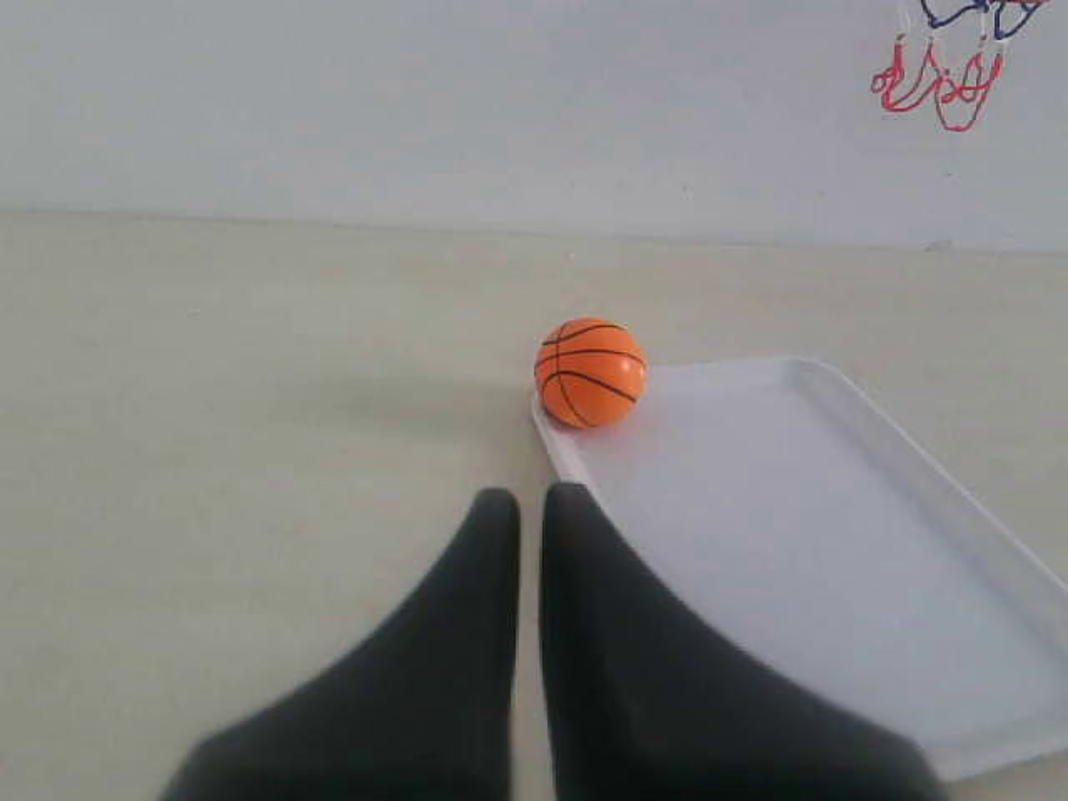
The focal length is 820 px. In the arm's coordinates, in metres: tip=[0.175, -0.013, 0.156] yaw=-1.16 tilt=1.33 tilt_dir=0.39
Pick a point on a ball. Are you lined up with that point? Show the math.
Ball: pixel (591, 362)
Where the gripper would land if lowered vertically: below the image
Gap right in the image: about 0.040 m
Gap up in the image: about 0.265 m
Image right, in the arm's axes = (cos(yaw), sin(yaw)) = (cos(-1.16), sin(-1.16)) = (0.399, -0.917)
Image up, in the arm's axes = (-sin(yaw), cos(yaw)) = (0.917, 0.399)
Move = gap right * image right + gap up * image up = 0.040 * (0.399, -0.917) + 0.265 * (0.917, 0.399) = (0.259, 0.069) m
New position = tip + move = (0.175, -0.013) + (0.259, 0.069) = (0.434, 0.056) m
Length of the move = sqrt(0.259^2 + 0.069^2) = 0.268 m
Lined up (within 0.02 m)? 0.268 >= 0.02, so no
